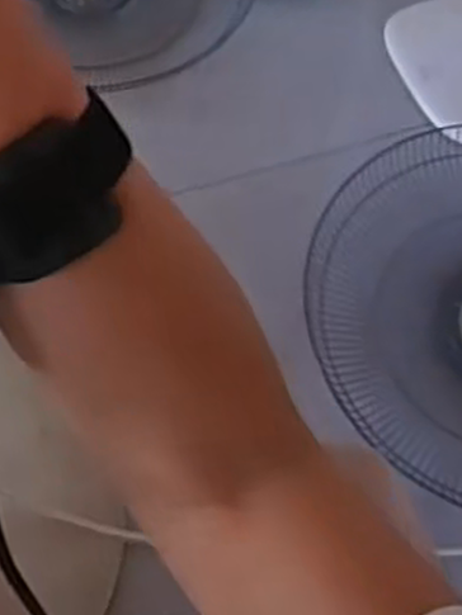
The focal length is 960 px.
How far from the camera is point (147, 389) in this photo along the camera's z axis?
29.0 centimetres

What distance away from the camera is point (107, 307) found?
278 mm

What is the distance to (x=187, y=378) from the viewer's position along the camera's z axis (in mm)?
285

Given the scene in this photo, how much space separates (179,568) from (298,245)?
2.221ft

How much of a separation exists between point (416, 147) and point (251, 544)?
0.840m

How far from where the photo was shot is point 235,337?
0.294 meters

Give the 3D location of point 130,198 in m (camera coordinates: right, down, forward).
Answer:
(-0.029, -0.031, 0.273)

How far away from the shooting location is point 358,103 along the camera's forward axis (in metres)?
1.185

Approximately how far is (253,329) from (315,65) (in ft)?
3.159

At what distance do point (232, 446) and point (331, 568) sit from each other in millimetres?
45

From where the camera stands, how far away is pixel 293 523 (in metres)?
0.288

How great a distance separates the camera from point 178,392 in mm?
288

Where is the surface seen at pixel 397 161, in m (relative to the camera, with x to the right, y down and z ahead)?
(0.185, -0.162, 1.052)

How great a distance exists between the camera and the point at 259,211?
979 mm

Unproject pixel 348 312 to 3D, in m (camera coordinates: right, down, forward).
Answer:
(0.123, 0.004, 1.005)

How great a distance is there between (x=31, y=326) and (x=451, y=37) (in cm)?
102.0

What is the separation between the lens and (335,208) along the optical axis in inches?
39.88

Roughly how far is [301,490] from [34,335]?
0.300 ft

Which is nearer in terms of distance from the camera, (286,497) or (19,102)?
(19,102)
